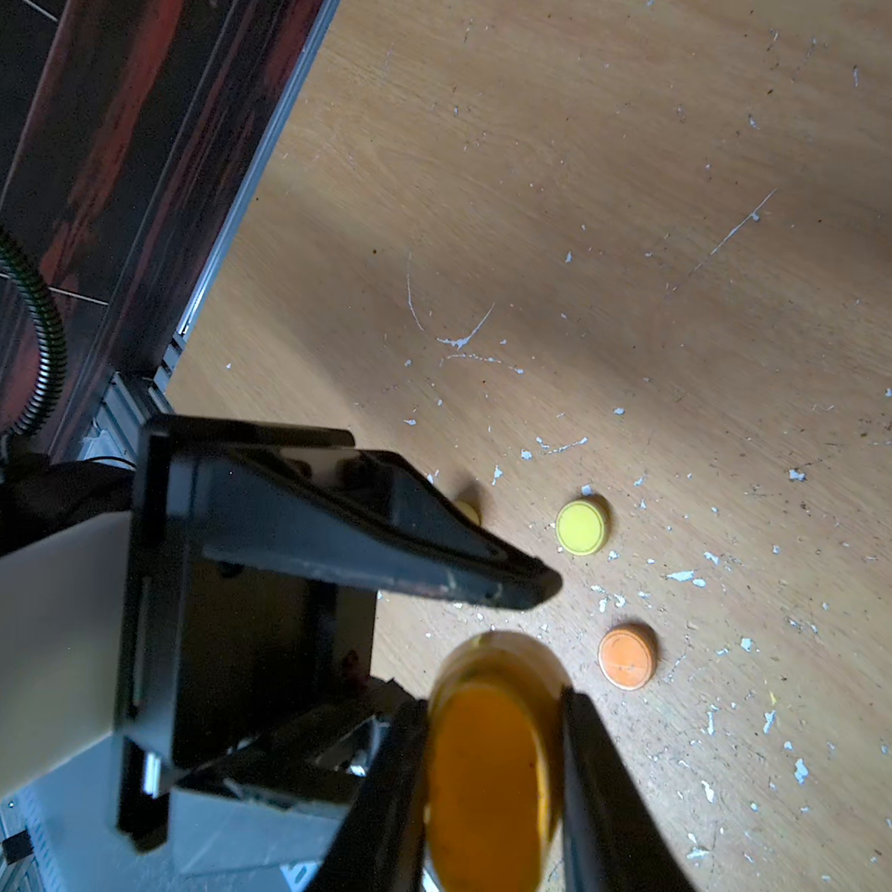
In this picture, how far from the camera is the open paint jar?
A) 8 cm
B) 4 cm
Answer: A)
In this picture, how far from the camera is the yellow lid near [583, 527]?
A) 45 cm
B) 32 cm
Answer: B)
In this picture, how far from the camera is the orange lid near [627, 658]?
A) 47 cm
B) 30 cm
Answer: B)
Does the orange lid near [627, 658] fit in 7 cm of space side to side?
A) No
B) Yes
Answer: B)
